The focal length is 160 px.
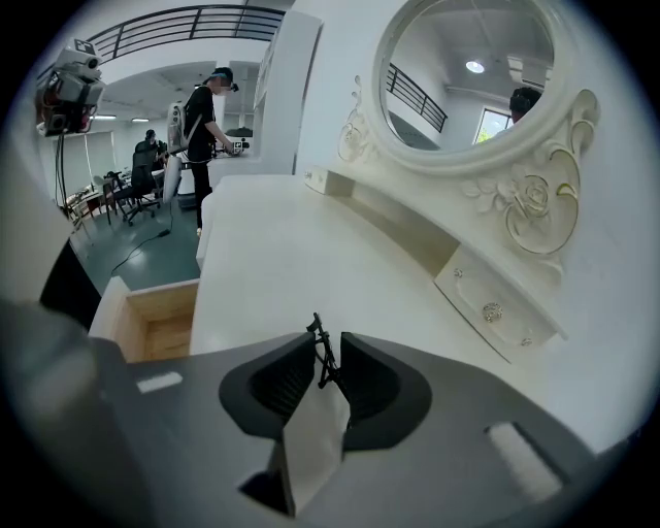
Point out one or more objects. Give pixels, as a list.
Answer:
- small black clip (318, 328)
- mirror (469, 83)
- open drawer (155, 320)

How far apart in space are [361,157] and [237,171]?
99.6 centimetres

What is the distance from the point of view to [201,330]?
12.3 centimetres

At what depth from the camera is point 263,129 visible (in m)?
0.869

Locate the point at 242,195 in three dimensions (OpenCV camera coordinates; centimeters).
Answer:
(-24.8, -19.2, 39.9)

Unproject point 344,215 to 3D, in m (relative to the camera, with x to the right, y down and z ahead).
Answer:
(0.042, -0.119, 0.388)

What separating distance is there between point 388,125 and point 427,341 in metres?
0.533

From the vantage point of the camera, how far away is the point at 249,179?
1.762 feet

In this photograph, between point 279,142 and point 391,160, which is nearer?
point 391,160

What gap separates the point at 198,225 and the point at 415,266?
2.000 metres

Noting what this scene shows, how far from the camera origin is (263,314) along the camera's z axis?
0.502ft

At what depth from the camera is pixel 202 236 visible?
0.285 m

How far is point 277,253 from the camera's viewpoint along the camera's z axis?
0.231m

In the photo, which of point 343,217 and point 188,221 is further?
point 188,221

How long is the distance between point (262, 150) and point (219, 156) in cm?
55.7

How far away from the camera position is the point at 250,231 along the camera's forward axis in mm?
264

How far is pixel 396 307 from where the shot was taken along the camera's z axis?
0.611ft
